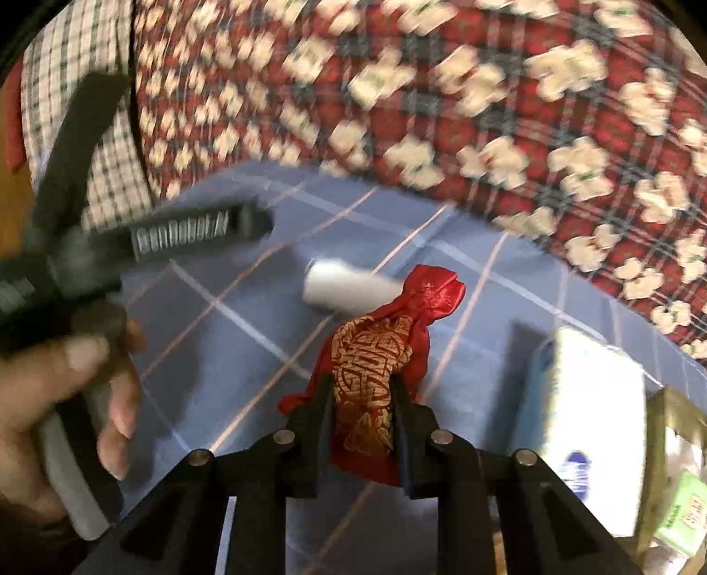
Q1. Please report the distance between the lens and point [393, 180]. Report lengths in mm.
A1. That's 364 mm.

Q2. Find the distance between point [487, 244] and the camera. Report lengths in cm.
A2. 29.5 cm, roughly.

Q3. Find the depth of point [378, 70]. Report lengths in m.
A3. Maybe 0.256 m.

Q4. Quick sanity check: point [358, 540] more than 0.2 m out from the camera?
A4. No

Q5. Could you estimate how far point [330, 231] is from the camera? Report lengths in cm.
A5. Depth: 30.2 cm.

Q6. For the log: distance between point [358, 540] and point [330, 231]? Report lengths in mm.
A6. Just about 279 mm.

